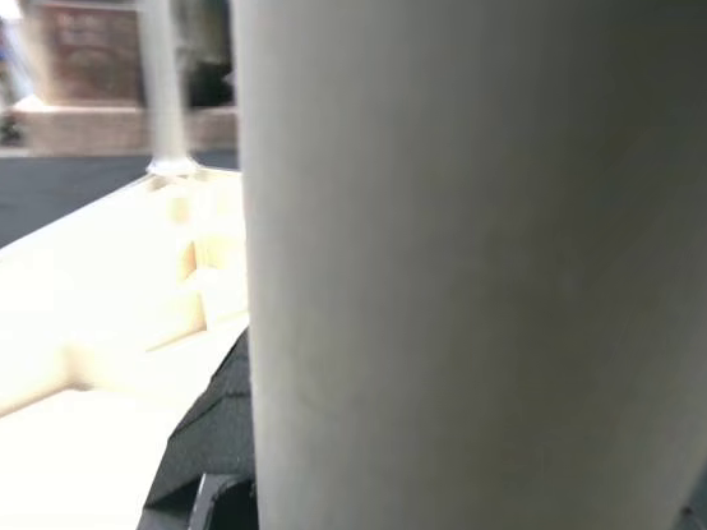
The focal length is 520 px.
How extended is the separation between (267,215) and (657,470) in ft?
0.159

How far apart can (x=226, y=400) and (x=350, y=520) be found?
26 millimetres

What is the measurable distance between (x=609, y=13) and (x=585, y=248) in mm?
17

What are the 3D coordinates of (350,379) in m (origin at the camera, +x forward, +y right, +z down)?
(0.052, 0.000, 0.012)

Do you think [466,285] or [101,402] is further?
[101,402]

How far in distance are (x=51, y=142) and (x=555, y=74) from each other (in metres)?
1.213

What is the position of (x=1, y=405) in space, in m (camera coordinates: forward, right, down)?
(0.261, -0.181, 0.072)

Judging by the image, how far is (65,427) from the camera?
254mm

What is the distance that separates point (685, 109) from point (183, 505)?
67 millimetres

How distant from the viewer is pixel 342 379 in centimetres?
5.3

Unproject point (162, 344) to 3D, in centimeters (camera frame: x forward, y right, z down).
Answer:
(31.4, -11.7, 4.9)

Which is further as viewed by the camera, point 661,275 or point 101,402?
point 101,402

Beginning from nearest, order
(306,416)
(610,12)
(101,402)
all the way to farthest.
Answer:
(610,12), (306,416), (101,402)

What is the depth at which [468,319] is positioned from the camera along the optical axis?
1.81 inches

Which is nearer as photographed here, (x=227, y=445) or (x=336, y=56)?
(x=336, y=56)

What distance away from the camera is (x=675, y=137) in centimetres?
4.0

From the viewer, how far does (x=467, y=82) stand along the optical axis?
0.130 feet

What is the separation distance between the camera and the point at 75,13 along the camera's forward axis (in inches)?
38.55

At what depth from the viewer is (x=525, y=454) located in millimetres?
51

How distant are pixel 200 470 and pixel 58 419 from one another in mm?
236

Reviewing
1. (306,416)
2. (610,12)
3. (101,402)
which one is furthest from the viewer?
(101,402)

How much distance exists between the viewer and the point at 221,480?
0.066 meters

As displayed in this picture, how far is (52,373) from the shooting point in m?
0.272
